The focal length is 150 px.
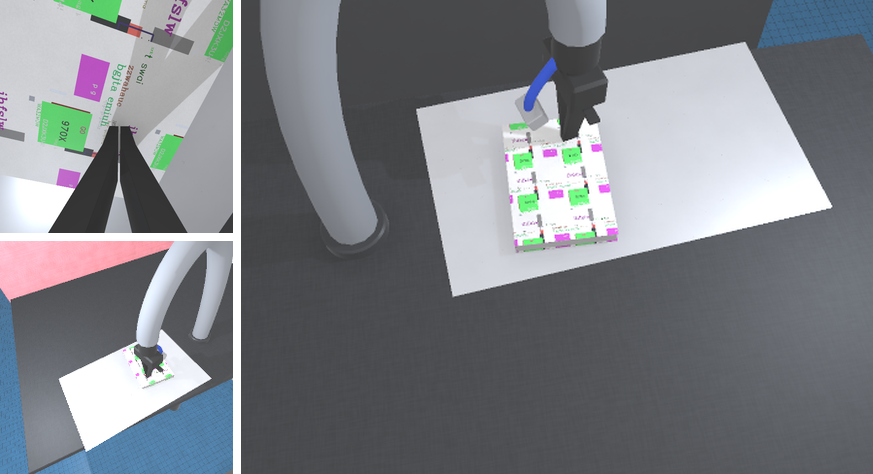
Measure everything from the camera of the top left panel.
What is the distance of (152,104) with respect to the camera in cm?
8.1

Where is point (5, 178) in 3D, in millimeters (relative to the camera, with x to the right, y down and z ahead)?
(-90, 50, 126)

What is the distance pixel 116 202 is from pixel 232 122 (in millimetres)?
115

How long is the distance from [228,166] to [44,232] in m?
0.184

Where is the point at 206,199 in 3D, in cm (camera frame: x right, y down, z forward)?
(8.4, 7.6, 13.9)

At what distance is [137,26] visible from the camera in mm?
67

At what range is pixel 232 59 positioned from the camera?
0.298 ft

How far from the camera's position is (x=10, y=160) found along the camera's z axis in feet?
0.311

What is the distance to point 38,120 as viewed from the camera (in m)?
0.084

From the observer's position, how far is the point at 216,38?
0.069m

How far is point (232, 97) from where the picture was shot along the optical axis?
10.0 cm

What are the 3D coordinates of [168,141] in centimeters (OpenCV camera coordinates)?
(3.2, 1.5, 9.0)

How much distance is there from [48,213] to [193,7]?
18.4 cm

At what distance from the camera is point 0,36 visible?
6.8cm

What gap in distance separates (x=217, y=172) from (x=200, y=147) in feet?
0.104

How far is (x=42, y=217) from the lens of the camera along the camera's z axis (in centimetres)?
14.6

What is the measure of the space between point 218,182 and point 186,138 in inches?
2.25
